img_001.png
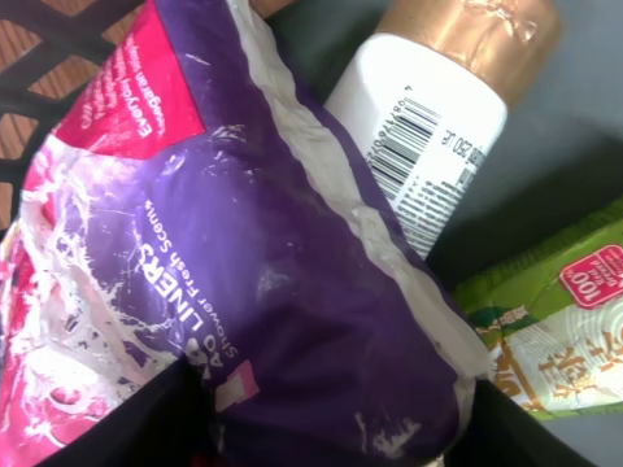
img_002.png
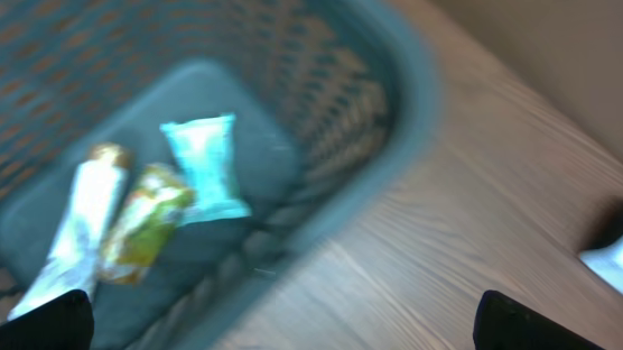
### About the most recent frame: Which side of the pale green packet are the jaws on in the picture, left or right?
Right

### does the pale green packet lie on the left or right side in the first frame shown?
Right

